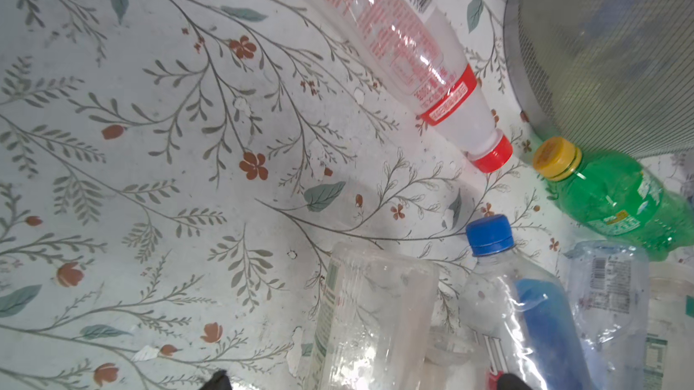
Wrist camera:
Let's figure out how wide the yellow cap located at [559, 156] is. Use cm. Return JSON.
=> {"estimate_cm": 3.2}
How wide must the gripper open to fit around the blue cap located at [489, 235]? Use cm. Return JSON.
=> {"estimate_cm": 3.0}
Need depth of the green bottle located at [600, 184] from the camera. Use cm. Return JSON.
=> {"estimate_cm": 22.5}
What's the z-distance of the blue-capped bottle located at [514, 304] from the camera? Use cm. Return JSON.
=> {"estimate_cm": 18.5}
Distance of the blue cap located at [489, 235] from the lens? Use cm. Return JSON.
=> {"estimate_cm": 19.6}
